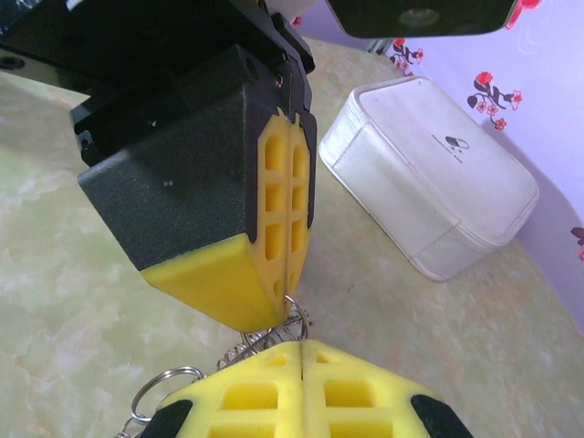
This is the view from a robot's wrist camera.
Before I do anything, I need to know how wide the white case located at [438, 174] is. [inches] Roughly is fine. 10
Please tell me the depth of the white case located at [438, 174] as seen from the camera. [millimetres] 412
